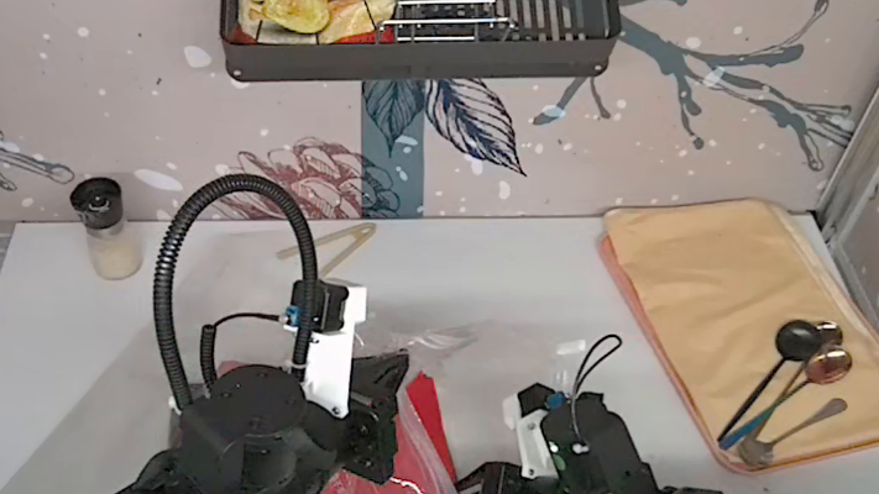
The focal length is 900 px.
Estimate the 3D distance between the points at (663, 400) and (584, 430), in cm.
40.3
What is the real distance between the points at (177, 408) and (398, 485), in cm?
29.7
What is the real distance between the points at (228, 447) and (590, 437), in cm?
32.4
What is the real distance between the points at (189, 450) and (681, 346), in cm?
75.1
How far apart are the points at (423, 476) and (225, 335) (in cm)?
23.8
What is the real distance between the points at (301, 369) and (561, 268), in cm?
67.1
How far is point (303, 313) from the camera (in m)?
0.582
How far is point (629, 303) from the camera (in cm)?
113.7
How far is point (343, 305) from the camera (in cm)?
60.9
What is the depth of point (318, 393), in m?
0.631
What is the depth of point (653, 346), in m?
1.092
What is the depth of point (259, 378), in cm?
54.5
